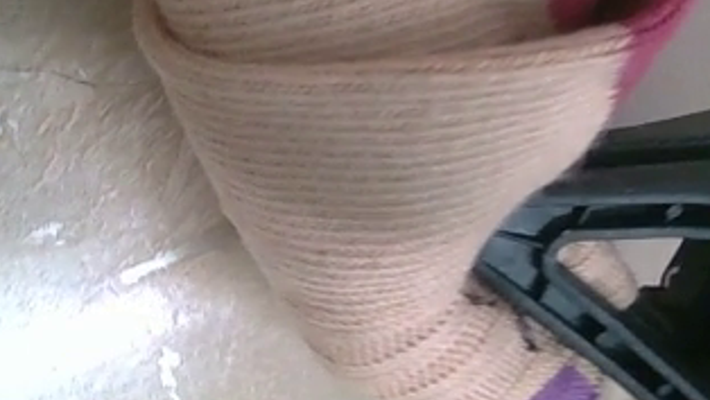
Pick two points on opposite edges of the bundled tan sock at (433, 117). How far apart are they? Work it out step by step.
Actual size ≈ 5.8 cm
Opposite edges: (215, 186), (658, 47)
Size in pixels = √((658 − 215)² + (186 − 47)²) = 464 px
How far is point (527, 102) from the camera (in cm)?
9.9
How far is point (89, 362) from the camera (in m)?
0.137
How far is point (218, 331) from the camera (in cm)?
15.3
